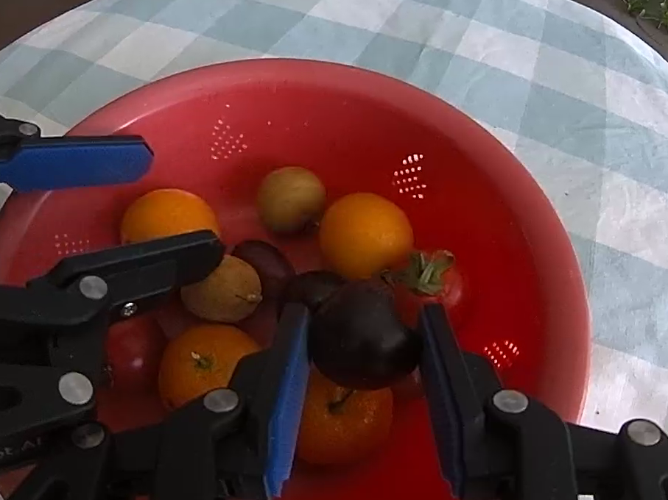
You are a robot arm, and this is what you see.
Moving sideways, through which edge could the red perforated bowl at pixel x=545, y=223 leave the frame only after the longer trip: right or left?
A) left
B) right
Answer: A
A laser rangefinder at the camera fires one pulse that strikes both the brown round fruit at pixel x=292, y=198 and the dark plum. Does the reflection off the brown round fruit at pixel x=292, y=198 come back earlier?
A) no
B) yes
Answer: A
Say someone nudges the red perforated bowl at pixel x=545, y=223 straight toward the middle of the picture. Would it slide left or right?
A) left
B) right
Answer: A
